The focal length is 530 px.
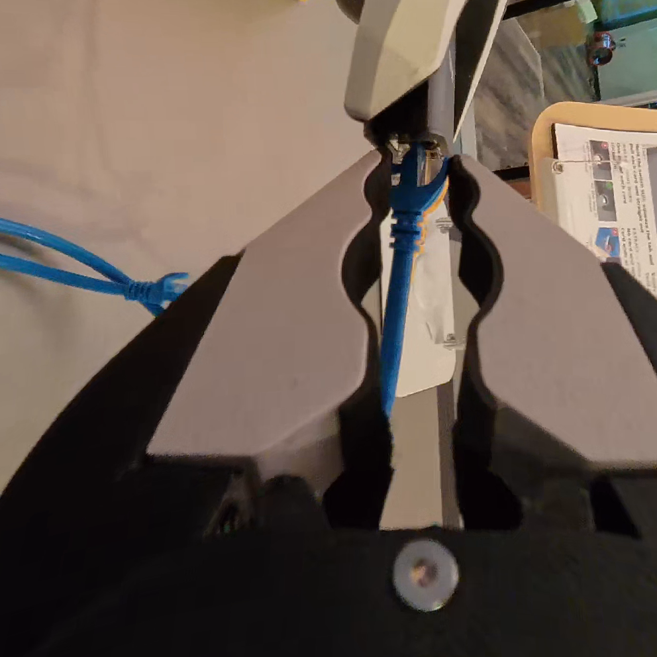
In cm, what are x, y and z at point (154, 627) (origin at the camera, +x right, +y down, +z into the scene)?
(-1.4, 2.4, 5.6)

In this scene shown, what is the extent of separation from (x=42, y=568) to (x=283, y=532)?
0.024m

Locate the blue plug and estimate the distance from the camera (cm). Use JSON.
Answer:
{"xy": [414, 185], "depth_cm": 13.4}

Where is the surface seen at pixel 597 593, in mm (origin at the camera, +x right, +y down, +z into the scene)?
(25, 23, 52)

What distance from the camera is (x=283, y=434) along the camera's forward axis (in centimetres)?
7.2

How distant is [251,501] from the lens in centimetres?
7.1

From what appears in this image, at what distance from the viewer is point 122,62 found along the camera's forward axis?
30.5cm

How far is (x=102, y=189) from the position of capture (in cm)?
30.2

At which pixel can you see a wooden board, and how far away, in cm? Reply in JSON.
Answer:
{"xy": [581, 117], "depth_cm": 46.4}

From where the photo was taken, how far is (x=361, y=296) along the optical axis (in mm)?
107

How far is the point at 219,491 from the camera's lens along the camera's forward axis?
6.9cm

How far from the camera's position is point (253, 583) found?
2.25 inches

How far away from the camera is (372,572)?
0.056 meters

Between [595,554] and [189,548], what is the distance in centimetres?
3.9
